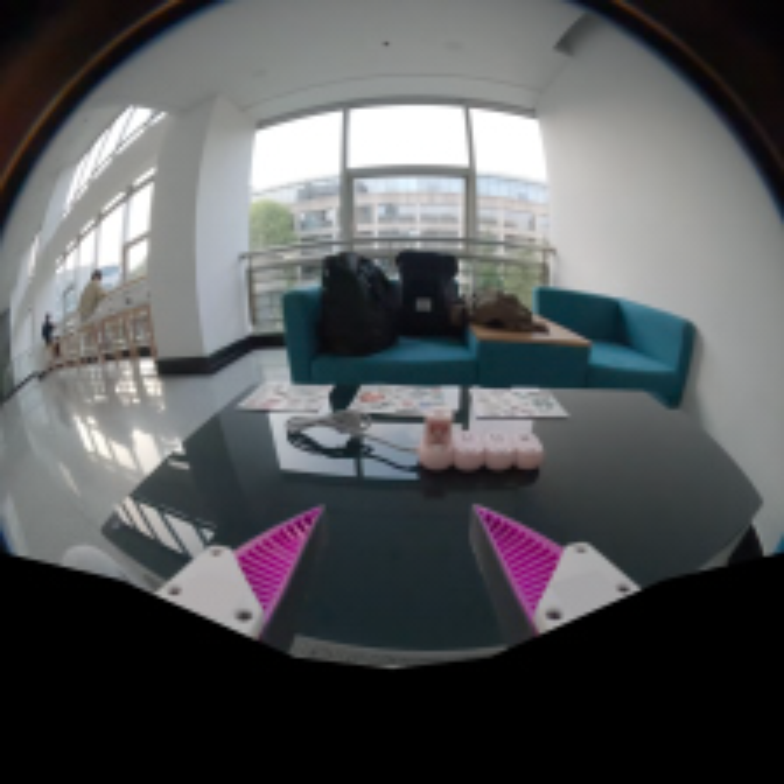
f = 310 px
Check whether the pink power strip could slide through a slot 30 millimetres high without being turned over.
No.

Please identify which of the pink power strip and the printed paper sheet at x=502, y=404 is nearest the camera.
The closer one is the pink power strip.

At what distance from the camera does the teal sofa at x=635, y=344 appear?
It's roughly 1311 millimetres from the lens.

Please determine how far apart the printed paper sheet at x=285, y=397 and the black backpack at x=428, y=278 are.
approx 981 millimetres

